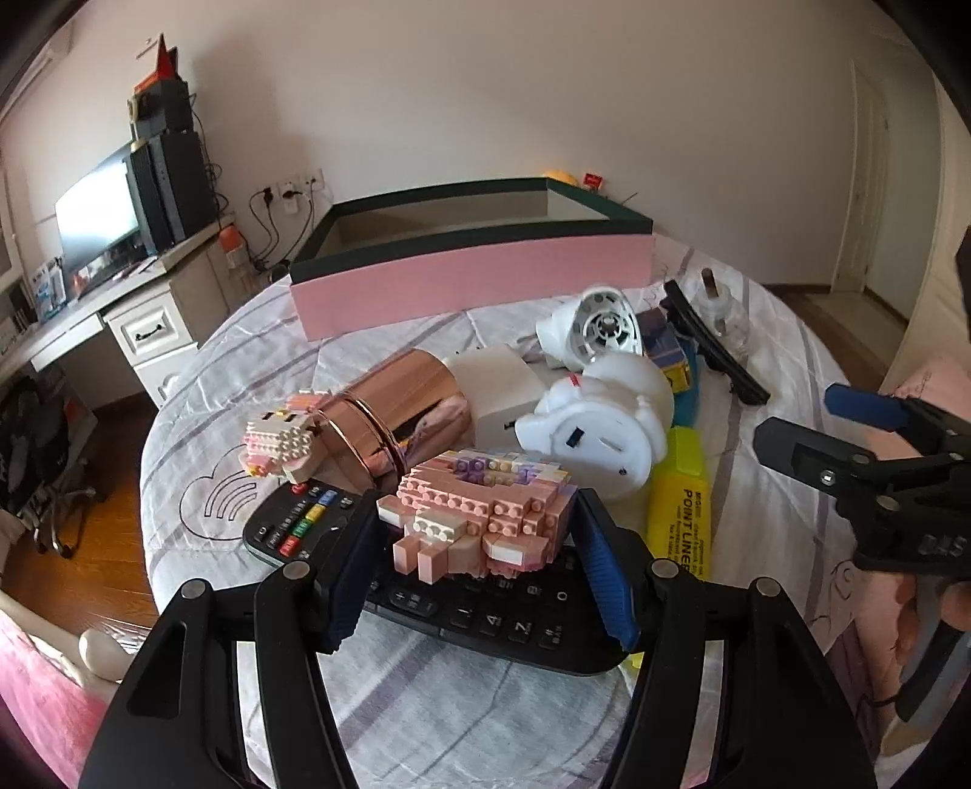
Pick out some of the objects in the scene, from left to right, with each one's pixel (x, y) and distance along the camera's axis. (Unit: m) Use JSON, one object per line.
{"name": "pink box", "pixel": [383, 260], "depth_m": 0.230}
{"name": "rose gold metallic cylinder", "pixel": [409, 409], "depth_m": 0.137}
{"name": "white plastic part", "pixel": [499, 388], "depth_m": 0.166}
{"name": "black remote control", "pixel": [549, 617], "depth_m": 0.093}
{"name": "white plastic part", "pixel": [601, 319], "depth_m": 0.178}
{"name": "white plastic part", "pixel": [608, 425], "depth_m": 0.111}
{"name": "yellow highlighter", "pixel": [678, 524], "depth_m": 0.112}
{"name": "black plastic strip", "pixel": [678, 309], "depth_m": 0.192}

